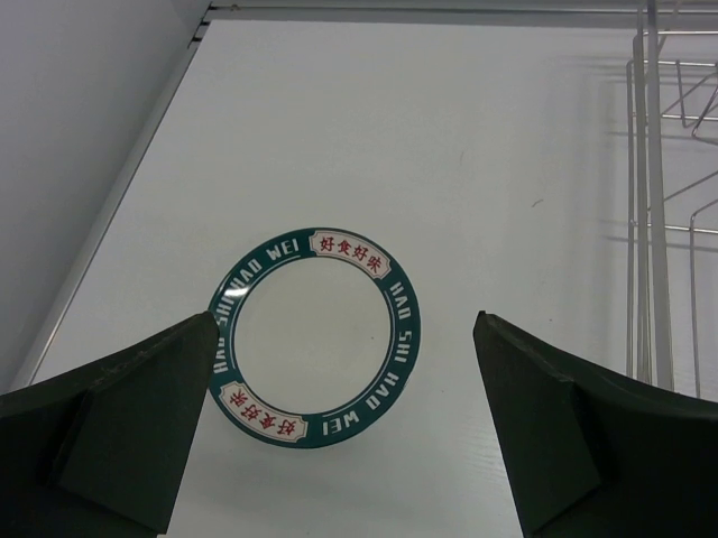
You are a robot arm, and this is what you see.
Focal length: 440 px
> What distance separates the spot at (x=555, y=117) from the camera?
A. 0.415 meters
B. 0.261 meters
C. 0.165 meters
A.
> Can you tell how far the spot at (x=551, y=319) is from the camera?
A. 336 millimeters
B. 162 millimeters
A.
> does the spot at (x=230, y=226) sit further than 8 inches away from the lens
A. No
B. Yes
B.
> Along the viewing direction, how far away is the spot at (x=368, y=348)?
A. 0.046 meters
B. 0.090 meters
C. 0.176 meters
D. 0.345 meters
D.
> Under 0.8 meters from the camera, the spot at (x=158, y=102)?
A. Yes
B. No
A.
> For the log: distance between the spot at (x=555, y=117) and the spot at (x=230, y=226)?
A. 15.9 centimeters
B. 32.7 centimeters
B.
